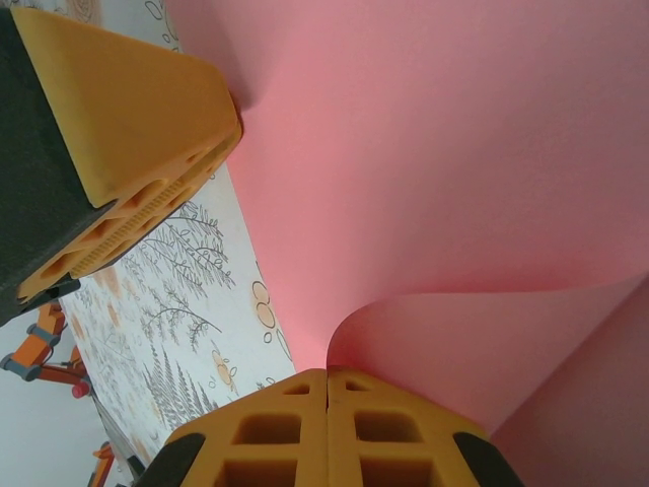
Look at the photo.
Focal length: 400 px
depth of point (559,471): 2.5 in
distance camera to point (386,388): 3.1 in
larger camera distance point (632,54) or point (496,293): Point (496,293)
estimated depth of point (471,119): 2.4 in
point (194,201) range from camera: 5.5 in
